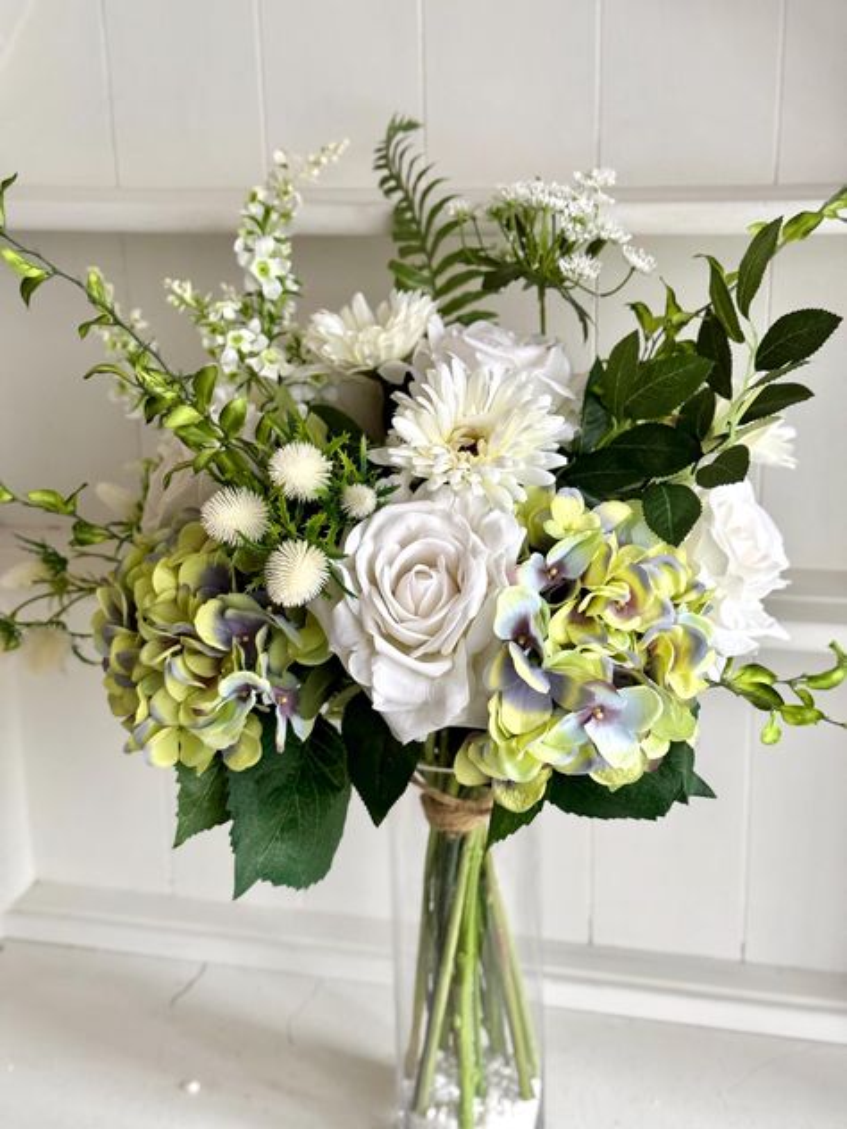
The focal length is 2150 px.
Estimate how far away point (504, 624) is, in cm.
103.4
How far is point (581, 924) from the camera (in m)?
1.43
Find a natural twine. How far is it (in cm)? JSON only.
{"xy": [452, 810], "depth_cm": 117.9}
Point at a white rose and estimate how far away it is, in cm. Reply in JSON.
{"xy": [422, 611], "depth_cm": 103.9}
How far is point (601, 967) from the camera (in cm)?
140.9
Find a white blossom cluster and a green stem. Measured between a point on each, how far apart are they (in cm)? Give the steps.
White blossom cluster: pixel (265, 281), depth ≈ 118.2 cm
Green stem: pixel (467, 988), depth ≈ 121.3 cm
Offset in the image plane ≈ 41.0 cm
Depth offset = 121.3 − 118.2 = 3.1 cm
Distance = √(offset in the image plane² + depth offset²) = √(41.0² + 3.1²) = 41.1 cm
